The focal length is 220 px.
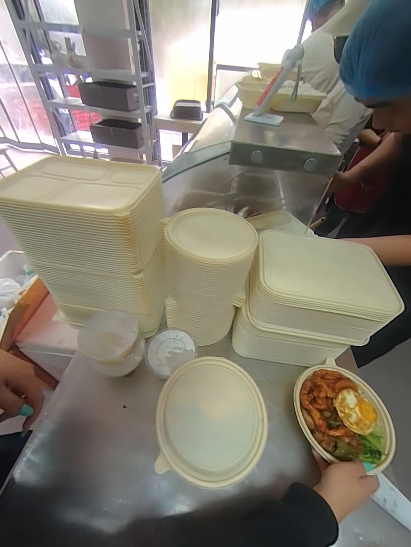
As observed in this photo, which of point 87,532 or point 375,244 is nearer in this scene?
point 87,532

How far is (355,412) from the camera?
1.366 feet

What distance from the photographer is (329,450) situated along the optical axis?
388mm

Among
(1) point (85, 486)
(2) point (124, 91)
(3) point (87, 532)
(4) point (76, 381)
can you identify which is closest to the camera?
(3) point (87, 532)

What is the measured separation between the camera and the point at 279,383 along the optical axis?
525mm

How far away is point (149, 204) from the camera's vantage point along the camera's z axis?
1.239ft

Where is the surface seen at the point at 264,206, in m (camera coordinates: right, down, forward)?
(0.323, -0.366, 1.205)

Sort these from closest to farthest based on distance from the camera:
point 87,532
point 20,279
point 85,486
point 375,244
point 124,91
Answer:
point 87,532 < point 85,486 < point 375,244 < point 20,279 < point 124,91

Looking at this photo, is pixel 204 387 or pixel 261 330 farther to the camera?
pixel 261 330

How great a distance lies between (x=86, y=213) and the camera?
330 mm

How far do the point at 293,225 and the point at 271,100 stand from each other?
0.345 metres

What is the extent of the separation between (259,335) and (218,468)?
240 millimetres

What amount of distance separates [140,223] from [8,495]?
0.505 m

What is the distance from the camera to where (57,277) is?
0.452 meters

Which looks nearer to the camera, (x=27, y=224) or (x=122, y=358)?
(x=27, y=224)

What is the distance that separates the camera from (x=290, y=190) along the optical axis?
4.307ft

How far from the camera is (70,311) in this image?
0.533 m

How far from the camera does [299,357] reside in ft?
1.716

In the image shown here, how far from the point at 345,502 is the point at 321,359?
0.240m

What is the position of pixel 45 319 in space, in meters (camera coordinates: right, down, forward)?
(-0.635, 0.185, 0.883)

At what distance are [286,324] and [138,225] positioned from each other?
1.090ft

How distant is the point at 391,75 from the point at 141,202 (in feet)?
1.512

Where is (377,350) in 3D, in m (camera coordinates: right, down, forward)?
(0.762, 0.343, 0.982)
